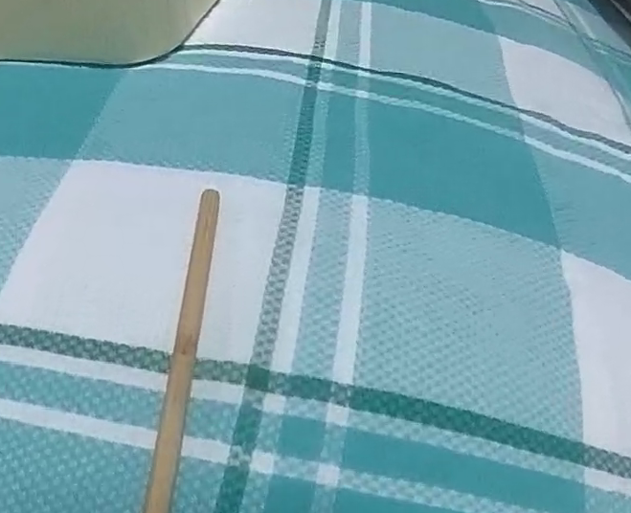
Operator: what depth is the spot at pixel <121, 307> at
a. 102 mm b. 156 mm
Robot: b.
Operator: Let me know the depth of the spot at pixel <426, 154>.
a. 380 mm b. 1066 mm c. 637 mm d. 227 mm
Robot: d.
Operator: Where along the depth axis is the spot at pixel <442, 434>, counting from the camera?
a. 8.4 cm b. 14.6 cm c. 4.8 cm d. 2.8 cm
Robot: b.
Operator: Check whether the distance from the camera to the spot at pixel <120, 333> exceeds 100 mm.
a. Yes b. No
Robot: a.
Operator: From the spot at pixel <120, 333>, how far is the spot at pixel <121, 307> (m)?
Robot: 0.009 m
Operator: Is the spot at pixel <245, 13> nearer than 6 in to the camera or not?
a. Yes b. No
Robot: b.
